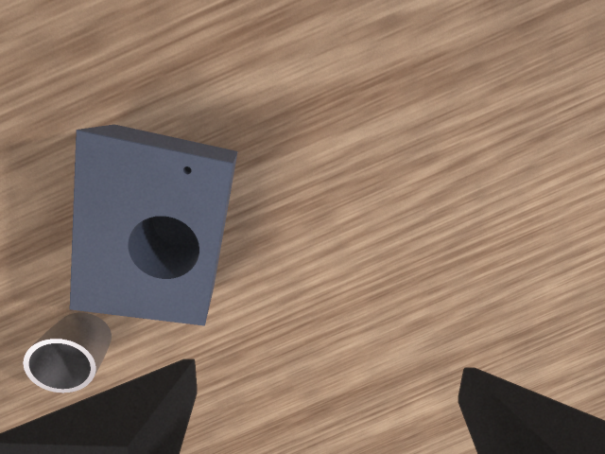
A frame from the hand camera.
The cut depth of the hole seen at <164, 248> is 50 mm.
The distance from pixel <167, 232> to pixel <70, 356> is 128 mm.
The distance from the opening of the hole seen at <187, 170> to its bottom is 6 mm.
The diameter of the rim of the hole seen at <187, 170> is 4 mm.
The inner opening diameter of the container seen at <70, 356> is 39 mm.
